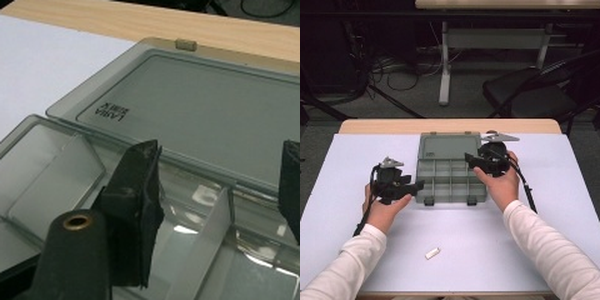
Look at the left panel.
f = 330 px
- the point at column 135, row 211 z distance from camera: 0.076 metres
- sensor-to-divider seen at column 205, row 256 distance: 0.162 metres
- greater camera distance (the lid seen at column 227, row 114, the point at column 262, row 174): the lid seen at column 227, row 114
